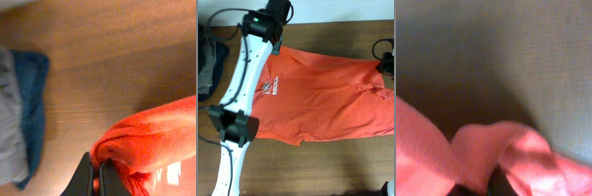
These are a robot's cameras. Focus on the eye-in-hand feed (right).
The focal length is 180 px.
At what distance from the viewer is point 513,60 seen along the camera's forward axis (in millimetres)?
197

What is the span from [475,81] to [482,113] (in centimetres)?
3.9

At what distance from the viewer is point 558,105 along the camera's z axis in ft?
0.608

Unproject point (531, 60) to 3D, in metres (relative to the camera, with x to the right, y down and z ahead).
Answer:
(0.039, -0.040, 0.191)

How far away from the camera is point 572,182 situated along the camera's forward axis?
183mm

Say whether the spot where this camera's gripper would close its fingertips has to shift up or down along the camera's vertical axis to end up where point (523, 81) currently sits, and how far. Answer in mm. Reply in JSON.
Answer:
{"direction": "up", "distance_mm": 53}

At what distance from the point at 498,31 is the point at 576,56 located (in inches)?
3.40

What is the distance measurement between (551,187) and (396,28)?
0.284 m

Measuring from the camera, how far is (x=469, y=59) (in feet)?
0.698

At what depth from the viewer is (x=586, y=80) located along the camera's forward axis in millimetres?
177

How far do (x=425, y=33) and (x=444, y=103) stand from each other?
0.321 feet

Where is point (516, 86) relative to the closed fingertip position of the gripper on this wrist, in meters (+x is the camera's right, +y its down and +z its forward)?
(0.031, -0.048, 0.103)

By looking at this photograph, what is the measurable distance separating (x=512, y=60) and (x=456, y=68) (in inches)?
2.81

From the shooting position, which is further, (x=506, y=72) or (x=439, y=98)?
(x=439, y=98)

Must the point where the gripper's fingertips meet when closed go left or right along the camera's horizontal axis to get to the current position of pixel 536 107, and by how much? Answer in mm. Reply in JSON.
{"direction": "right", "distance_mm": 52}

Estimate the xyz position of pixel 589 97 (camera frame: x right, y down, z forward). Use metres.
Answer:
(0.092, -0.001, 0.176)

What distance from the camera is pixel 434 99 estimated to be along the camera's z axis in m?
0.231

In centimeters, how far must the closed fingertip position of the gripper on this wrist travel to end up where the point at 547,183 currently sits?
12.0

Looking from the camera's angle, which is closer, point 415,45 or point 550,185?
point 550,185

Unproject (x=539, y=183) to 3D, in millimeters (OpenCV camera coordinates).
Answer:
(46, 88, 184)

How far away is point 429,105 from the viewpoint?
0.234 meters

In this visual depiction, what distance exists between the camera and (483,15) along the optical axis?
0.671 feet

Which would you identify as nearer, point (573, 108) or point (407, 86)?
point (573, 108)

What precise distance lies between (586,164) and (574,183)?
2.3 cm

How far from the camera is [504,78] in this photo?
0.659 ft
